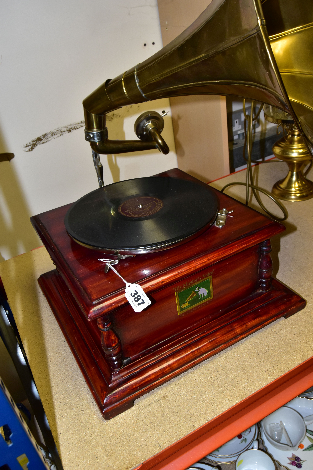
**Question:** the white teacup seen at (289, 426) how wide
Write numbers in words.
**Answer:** Three inches

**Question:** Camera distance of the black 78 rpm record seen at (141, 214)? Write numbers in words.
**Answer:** Thirty-three inches

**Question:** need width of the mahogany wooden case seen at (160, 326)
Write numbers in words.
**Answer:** Fourteen inches

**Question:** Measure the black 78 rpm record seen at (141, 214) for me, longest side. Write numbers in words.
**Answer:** Ten inches

